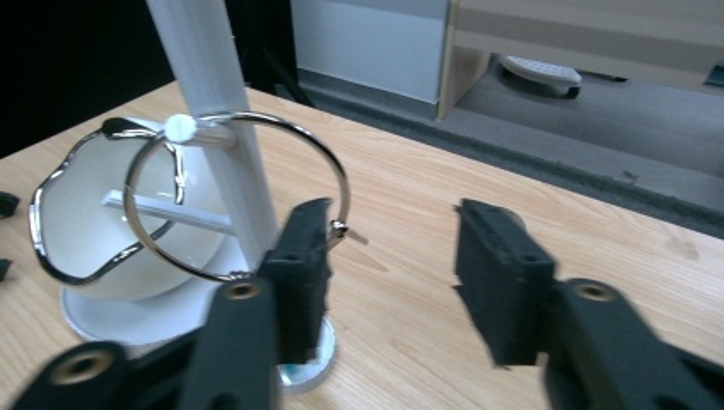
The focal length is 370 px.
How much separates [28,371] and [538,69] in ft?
6.349

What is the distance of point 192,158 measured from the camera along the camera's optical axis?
0.852ft

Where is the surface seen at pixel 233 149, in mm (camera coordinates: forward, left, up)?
(133, 46, 20)

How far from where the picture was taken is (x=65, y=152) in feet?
1.516

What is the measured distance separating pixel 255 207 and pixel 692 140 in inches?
74.13

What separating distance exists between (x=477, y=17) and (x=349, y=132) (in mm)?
1077

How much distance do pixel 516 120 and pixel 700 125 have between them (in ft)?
2.446

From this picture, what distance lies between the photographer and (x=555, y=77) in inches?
65.93

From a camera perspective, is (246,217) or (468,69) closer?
(246,217)

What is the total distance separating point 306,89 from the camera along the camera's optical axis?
1836mm

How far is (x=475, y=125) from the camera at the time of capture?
5.127ft

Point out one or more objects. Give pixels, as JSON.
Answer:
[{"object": "metal ring", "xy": [338, 171]}]

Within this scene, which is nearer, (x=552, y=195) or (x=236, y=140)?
(x=236, y=140)

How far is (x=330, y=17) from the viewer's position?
5.185 ft

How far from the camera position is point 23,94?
1.035 metres

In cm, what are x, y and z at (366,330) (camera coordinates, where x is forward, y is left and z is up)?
(27.7, -0.4, -9.4)

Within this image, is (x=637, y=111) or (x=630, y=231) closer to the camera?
(x=630, y=231)

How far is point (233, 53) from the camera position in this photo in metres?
0.118
